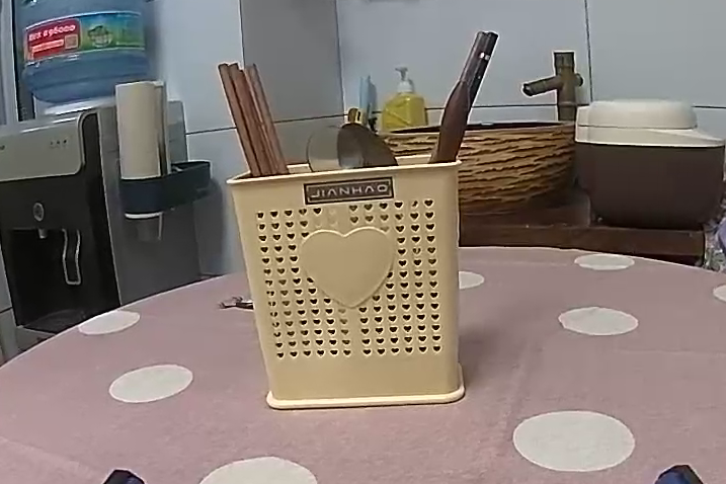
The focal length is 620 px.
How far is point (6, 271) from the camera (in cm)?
108.4
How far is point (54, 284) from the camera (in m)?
1.096
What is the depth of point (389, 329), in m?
0.392
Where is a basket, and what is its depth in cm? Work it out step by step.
Location: (350, 257)
Opposite edges: (249, 287), (457, 278)
Apparent span = √((457 - 249)² + (287 - 278)²) = 208 px
Actual span ≈ 13.0 cm
Distance from the camera = focal length × actual span / apparent span = 620 × 13.0 / 208 = 38.8 cm
